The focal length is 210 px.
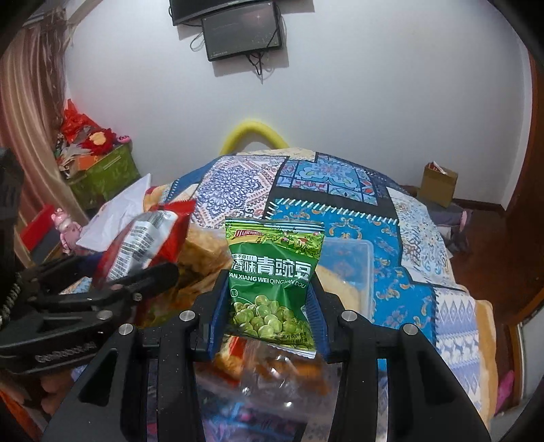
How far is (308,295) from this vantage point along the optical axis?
0.099 meters

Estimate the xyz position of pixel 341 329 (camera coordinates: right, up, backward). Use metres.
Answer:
(0.030, -0.041, -0.071)

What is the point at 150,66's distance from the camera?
89.1 centimetres

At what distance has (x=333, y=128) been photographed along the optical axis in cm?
102.7

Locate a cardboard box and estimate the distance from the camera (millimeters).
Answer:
[439,184], 780 millimeters

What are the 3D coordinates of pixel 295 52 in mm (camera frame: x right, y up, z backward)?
(150, 869, -785)

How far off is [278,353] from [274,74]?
1160mm

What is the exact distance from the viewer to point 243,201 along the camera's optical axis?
360 mm

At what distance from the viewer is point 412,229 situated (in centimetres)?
29.6

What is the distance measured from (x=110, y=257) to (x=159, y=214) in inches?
2.00

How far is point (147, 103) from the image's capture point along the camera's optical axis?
1.074m

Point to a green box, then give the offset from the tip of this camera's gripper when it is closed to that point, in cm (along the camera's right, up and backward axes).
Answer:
[102, 177], offset (-111.7, 36.7, -96.0)

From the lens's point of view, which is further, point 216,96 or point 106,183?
point 106,183

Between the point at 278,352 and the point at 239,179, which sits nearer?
the point at 278,352

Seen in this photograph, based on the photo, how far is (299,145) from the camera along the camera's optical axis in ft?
3.731

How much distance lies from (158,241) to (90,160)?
147.2cm

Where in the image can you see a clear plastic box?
(354, 262)

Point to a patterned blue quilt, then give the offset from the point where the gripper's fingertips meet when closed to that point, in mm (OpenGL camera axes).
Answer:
(340,190), offset (132, 99, -228)

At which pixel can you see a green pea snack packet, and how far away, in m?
(272, 282), 0.101 m

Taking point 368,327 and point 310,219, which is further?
point 310,219

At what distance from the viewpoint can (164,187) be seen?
2.081ft

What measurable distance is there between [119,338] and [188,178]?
56.7cm
